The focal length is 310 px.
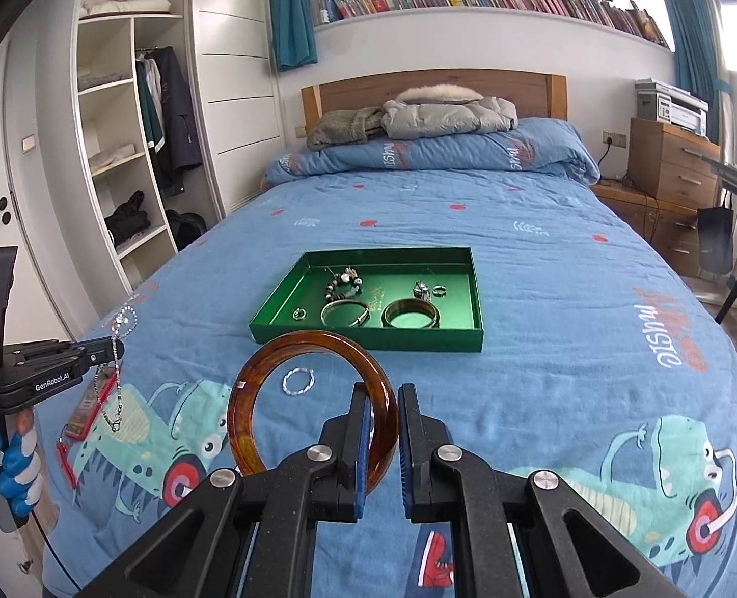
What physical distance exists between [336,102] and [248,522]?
201.5cm

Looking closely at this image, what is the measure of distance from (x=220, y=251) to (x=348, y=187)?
0.554m

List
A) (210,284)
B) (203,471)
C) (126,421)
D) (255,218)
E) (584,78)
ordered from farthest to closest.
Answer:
1. (584,78)
2. (255,218)
3. (210,284)
4. (126,421)
5. (203,471)

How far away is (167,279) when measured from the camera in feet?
2.263

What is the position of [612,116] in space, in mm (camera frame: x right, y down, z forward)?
(1397, -1095, 1176)

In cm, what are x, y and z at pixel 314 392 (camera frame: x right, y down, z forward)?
(-6.1, 10.3, 33.5)

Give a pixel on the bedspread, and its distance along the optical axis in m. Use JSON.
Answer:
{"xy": [555, 294], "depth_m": 0.421}

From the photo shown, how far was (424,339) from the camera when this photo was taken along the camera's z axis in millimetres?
351

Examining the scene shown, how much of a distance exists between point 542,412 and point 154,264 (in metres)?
1.763

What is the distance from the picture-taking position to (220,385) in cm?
36.1

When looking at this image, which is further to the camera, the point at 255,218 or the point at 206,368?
the point at 255,218

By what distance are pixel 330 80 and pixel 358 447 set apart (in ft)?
6.843

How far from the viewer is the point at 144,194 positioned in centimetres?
114.6

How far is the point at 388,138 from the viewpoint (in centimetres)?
128.1

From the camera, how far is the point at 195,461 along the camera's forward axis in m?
0.275

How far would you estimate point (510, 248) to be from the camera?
569mm

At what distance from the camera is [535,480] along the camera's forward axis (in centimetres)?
5.7

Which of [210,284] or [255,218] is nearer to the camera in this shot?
[210,284]
